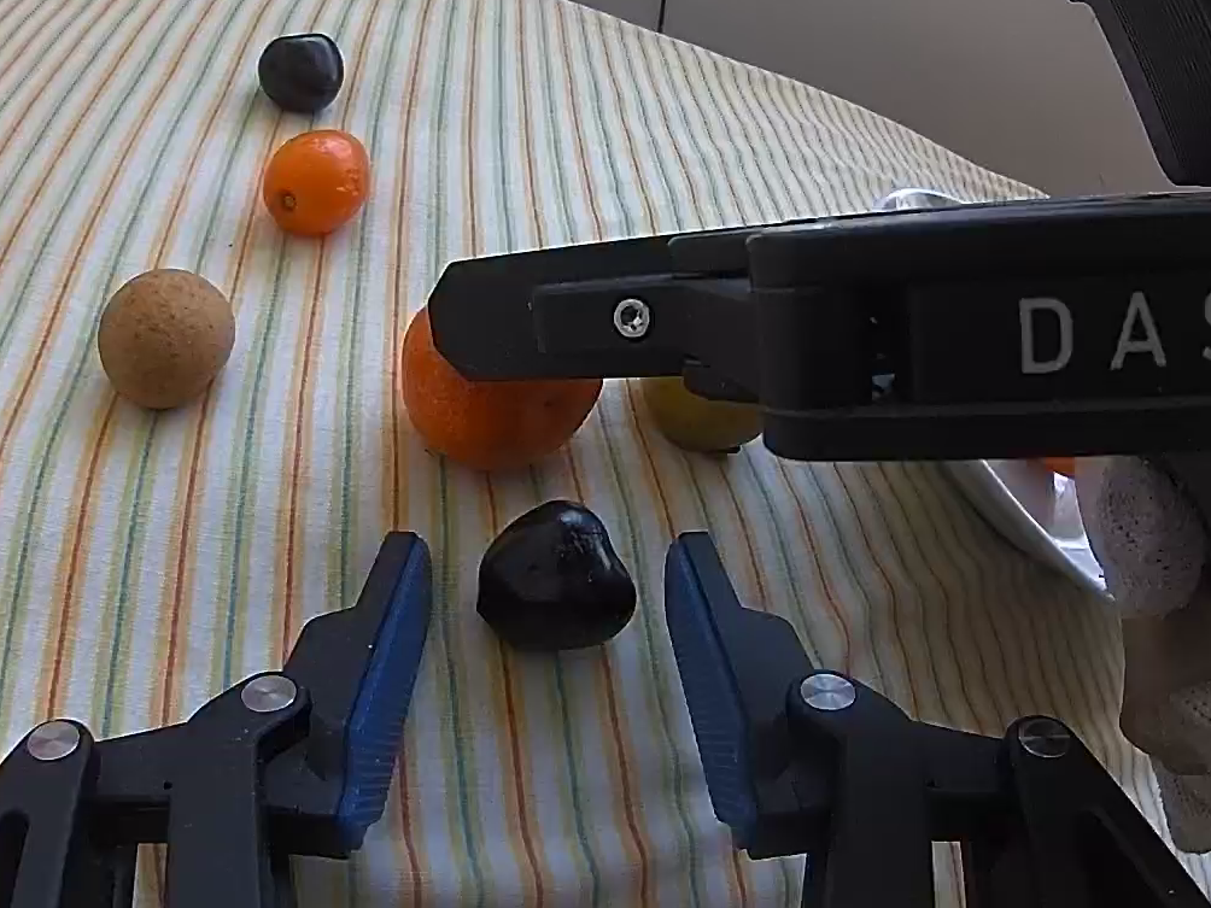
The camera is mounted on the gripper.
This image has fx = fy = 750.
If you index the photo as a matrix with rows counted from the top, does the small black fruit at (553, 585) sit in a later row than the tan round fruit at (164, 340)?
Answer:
yes
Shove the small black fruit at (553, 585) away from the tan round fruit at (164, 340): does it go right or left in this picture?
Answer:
right
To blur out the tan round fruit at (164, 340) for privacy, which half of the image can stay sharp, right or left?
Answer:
right
